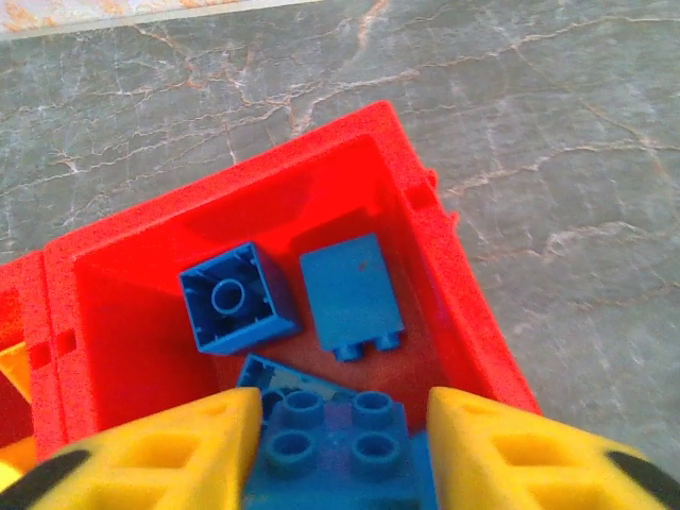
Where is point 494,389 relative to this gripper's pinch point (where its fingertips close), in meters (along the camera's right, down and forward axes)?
(0.035, -0.002, 0.005)

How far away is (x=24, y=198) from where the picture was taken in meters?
0.241

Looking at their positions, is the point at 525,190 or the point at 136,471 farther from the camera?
the point at 525,190

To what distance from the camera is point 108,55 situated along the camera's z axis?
0.860 feet

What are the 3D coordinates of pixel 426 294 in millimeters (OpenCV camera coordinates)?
(31, 16, 158)

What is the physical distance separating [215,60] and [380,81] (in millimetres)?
102

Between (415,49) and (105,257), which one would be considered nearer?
(105,257)

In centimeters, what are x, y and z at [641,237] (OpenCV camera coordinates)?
(12.8, -0.6, 17.7)

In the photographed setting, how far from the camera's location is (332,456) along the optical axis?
8.5cm

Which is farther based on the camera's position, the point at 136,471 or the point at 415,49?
the point at 415,49

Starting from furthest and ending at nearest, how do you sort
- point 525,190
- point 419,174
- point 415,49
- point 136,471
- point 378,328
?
point 415,49 → point 525,190 → point 378,328 → point 419,174 → point 136,471

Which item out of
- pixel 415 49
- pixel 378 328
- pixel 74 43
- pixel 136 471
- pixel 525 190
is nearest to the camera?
pixel 136 471

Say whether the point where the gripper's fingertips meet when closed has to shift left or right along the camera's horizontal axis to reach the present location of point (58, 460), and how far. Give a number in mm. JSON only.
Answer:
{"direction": "left", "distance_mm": 43}

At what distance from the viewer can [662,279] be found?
0.559 feet

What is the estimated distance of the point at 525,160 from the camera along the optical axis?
195 mm

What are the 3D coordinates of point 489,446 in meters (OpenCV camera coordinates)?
(0.023, 0.031, 0.066)

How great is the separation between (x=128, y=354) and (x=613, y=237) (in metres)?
0.197

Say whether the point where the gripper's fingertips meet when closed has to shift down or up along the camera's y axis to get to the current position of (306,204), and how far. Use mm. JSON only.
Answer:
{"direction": "up", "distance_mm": 52}

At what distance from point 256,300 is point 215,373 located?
0.048 metres

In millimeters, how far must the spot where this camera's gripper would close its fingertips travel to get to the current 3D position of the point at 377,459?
17

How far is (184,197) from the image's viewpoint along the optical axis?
5.04 inches

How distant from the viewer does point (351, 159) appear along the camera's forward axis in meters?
0.133

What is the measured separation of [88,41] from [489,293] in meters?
0.292

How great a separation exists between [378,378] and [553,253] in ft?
0.307

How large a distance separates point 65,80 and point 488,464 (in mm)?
317

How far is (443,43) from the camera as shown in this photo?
0.222 m

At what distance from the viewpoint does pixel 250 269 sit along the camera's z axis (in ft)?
0.543
